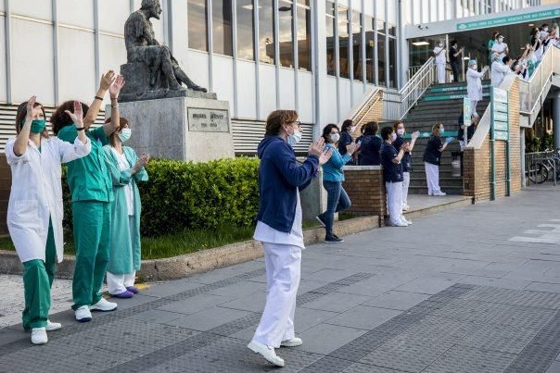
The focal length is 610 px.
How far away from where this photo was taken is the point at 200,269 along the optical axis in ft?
23.8

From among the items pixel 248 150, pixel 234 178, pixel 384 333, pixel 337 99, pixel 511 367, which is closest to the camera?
pixel 511 367

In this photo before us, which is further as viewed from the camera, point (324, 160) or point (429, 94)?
point (429, 94)

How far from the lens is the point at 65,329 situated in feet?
17.1

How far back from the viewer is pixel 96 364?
4.34 metres

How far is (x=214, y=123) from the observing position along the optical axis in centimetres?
1017

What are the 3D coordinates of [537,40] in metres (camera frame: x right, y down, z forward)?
(9.36, -5.33, 21.68)

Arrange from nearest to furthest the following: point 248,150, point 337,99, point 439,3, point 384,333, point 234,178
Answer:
1. point 384,333
2. point 234,178
3. point 248,150
4. point 337,99
5. point 439,3

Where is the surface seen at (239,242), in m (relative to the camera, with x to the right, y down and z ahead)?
(-0.53, 0.74, 8.07)

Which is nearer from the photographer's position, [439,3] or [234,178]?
[234,178]

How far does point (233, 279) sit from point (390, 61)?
64.4ft

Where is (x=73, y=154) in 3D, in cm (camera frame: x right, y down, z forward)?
(-170, -27, 506)

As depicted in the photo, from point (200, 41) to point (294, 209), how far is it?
12223mm

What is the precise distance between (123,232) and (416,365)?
3.36 meters

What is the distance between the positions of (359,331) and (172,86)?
609 centimetres

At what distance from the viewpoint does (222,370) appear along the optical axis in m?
4.13

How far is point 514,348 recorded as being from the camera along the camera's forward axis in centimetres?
439

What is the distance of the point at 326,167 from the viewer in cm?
958

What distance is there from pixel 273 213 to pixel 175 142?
5567mm

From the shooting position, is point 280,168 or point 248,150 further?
point 248,150

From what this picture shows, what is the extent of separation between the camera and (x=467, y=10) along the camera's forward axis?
3191 centimetres

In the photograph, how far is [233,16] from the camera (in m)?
16.7

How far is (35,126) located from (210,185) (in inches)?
157
